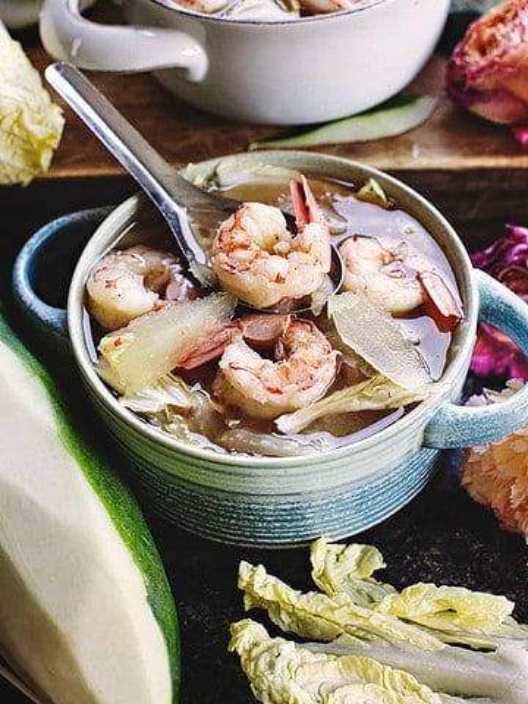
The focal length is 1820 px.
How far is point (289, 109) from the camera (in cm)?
69.5
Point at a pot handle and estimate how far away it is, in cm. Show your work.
Pixel: (52, 273)
Edges: (34, 332), (69, 214)
Size in the image = √((69 − 34)² + (332 − 214)²) = 123 px
Actual size ≈ 4.5 cm
Depth = focal length × actual size / size in the image = 1820 × 4.5 / 123 = 66.6 cm
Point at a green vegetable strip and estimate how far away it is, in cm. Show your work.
Pixel: (361, 125)
Edges: (250, 150), (436, 104)
Size in the image = √((436 − 250)² + (150 − 104)²) = 192 px
Actual size ≈ 7.4 cm
Depth = focal length × actual size / size in the image = 1820 × 7.4 / 192 = 70.1 cm
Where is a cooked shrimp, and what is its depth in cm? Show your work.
Pixel: (273, 250)
Edges: (220, 282), (323, 219)
Size in the image = √((323 − 220)² + (282 − 219)²) = 121 px
Actual size ≈ 4.0 cm
Depth = focal length × actual size / size in the image = 1820 × 4.0 / 121 = 60.2 cm
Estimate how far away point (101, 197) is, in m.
0.706
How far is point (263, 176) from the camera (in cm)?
66.5
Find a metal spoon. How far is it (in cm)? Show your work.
Pixel: (154, 173)
Edges: (46, 71), (298, 308)
Size in the image = √((298 − 46)² + (308 − 71)²) = 346 px
Actual size ≈ 12.4 cm
Depth = focal length × actual size / size in the image = 1820 × 12.4 / 346 = 65.2 cm
